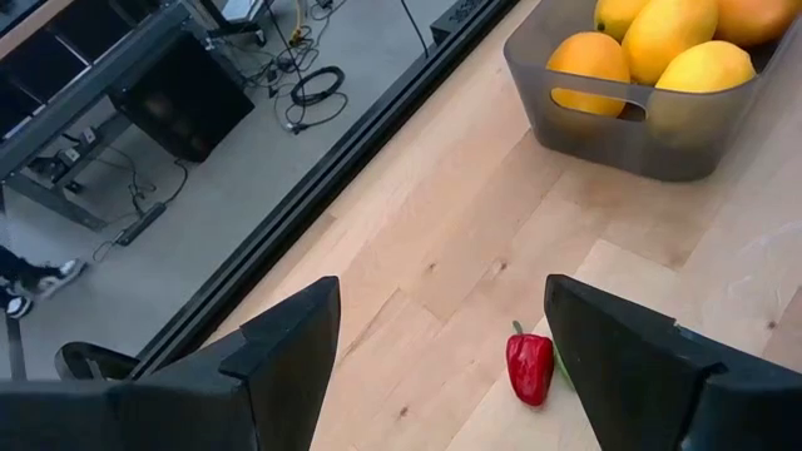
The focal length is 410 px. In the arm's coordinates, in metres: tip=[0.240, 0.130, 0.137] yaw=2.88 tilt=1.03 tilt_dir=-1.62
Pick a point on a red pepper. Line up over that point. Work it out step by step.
Red pepper: at (529, 367)
Going straight down, the gripper lands at: (514, 417)
Error right in the image ≈ 0.014 m
Error up in the image ≈ 0.019 m
Image right, in the arm's axes = (cos(yaw), sin(yaw)) = (cos(2.88), sin(2.88)) = (-0.966, 0.259)
Image up, in the arm's axes = (-sin(yaw), cos(yaw)) = (-0.259, -0.966)
Move = error right × image right + error up × image up = 0.014 × (-0.966, 0.259) + 0.019 × (-0.259, -0.966) = (-0.018, -0.015) m
New position = tip + move = (0.240, 0.130) + (-0.018, -0.015) = (0.222, 0.115) m
Length of the move = √((-0.018)² + (-0.015)²) = 0.023 m
Already lined up (within 0.02 m)? 0.023 ≥ 0.02, so no
